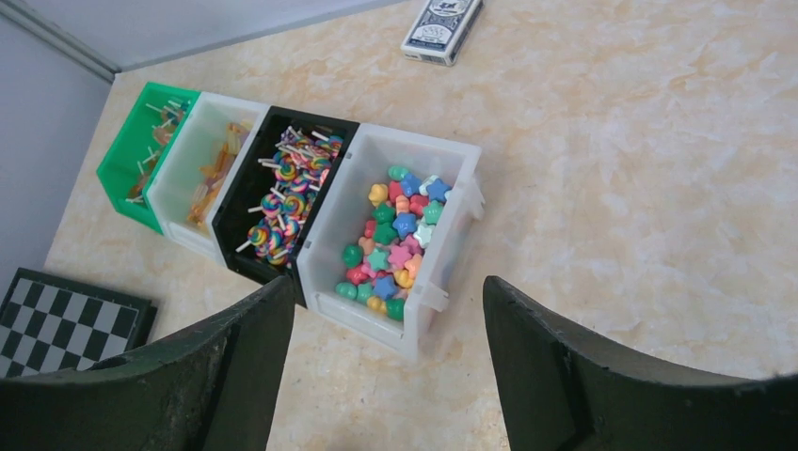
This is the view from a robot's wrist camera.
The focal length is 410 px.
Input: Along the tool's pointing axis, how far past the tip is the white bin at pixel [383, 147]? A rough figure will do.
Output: 23 cm.
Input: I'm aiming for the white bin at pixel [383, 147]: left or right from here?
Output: Left.
